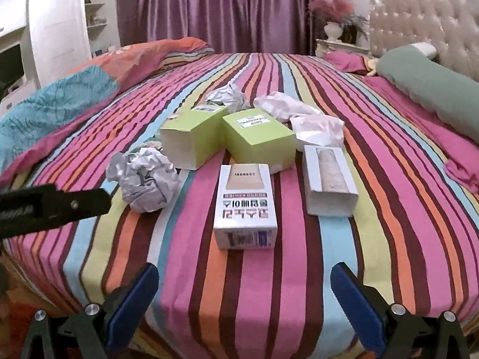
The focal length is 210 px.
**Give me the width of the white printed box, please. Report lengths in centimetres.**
4.7 centimetres.

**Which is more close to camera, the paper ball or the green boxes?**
The paper ball.

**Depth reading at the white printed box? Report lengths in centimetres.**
17.1 centimetres.

